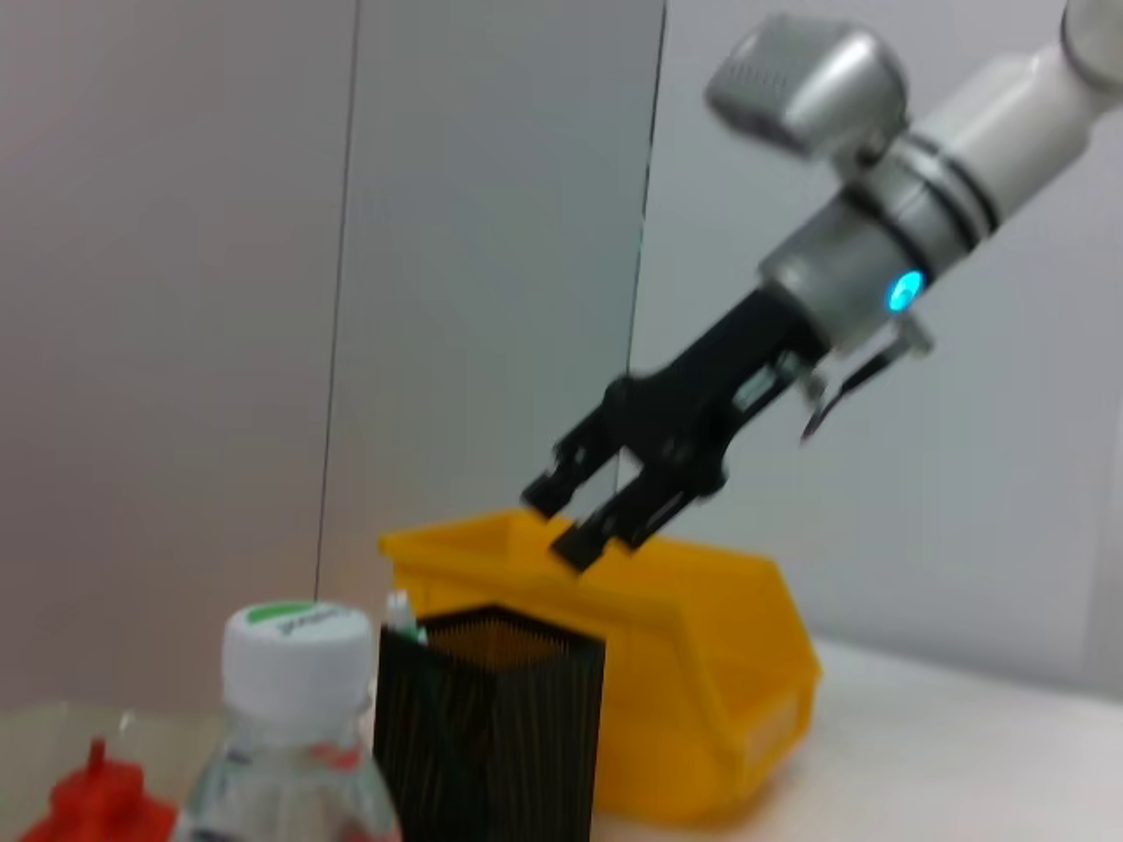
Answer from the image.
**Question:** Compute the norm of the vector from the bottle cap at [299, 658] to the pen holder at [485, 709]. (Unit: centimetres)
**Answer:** Taking depth into account, the bottle cap at [299, 658] and the pen holder at [485, 709] are 20.9 cm apart.

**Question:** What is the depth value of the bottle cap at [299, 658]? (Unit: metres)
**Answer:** From the lens, the bottle cap at [299, 658] is about 0.224 m away.

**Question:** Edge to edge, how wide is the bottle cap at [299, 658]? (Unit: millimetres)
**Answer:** The bottle cap at [299, 658] measures 31 mm across.

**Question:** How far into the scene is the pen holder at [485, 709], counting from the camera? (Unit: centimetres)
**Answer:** The pen holder at [485, 709] is at a depth of 42.2 cm.

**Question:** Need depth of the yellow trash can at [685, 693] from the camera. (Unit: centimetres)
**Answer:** The z-distance from the camera to the yellow trash can at [685, 693] is 51.1 cm.

